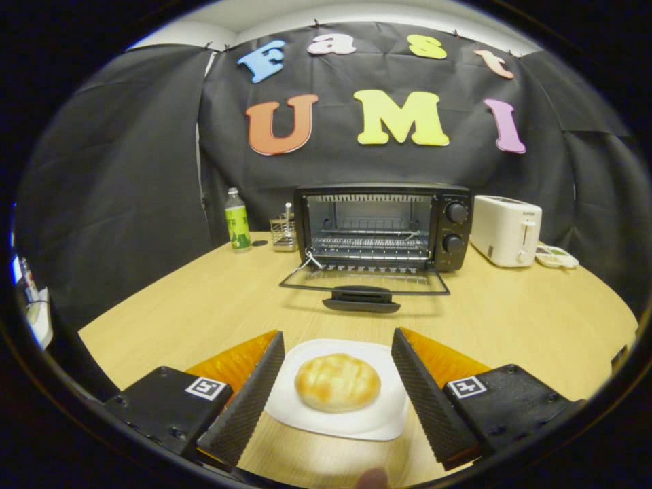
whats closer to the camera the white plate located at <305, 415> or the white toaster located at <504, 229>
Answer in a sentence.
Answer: Out of the white plate located at <305, 415> and the white toaster located at <504, 229>, closest to the camera is the white plate.
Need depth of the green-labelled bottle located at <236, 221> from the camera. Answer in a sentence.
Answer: From the look of it, the green-labelled bottle located at <236, 221> is 57.7 cm from the camera.
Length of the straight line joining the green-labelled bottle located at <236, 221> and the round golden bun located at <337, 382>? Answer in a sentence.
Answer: distance from the green-labelled bottle located at <236, 221> to the round golden bun located at <337, 382> is roughly 53.6 cm
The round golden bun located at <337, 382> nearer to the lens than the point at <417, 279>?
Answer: Yes.
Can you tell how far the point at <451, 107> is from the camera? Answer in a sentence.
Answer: The point at <451, 107> has a depth from the camera of 60.7 cm.
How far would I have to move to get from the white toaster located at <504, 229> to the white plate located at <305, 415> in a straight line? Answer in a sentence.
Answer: The vector from the white toaster located at <504, 229> to the white plate located at <305, 415> has a length of 50.1 cm.
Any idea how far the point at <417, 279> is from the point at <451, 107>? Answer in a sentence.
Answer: The estimated distance from the point at <451, 107> to the point at <417, 279> is 80.1 cm.
